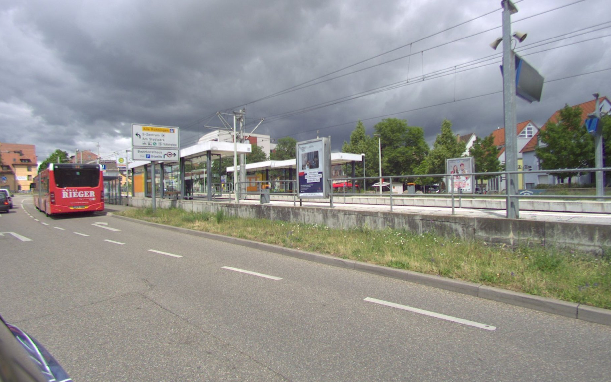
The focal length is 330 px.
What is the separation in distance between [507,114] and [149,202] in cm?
2256

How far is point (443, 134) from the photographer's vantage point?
87.7 feet

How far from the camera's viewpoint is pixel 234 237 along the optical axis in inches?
386

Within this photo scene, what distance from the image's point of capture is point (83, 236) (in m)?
12.0

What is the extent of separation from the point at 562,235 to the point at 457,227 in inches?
69.6

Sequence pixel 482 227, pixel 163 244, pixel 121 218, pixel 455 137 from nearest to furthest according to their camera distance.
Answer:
1. pixel 482 227
2. pixel 163 244
3. pixel 121 218
4. pixel 455 137

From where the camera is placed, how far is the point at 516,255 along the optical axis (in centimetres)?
594

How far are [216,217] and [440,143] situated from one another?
66.1 feet

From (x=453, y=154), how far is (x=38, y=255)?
26.5 m

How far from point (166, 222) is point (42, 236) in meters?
4.41

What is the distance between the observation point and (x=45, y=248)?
955 centimetres

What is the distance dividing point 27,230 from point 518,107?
18.6 m

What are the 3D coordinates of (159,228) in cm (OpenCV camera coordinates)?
(-568, 142, 1281)

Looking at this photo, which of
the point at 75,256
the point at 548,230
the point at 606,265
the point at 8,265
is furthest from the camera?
the point at 75,256

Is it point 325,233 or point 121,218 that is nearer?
point 325,233

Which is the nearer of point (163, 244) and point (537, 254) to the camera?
point (537, 254)

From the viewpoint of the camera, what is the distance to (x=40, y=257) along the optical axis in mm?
8205

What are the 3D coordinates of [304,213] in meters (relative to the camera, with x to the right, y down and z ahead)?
(-0.02, 0.70, 10.75)

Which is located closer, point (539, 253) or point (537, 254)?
point (539, 253)

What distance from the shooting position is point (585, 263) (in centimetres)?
492

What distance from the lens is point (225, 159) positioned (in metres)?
18.9

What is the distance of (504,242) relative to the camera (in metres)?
6.48

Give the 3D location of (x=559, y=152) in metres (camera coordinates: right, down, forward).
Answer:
(23.70, -3.51, 31.33)
